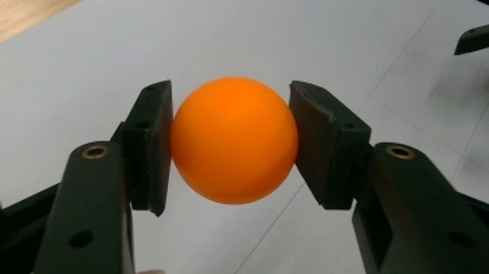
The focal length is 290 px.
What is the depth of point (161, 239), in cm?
20.1
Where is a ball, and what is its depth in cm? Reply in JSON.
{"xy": [235, 141], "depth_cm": 9.5}
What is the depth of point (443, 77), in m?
0.306
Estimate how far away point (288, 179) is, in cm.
23.2
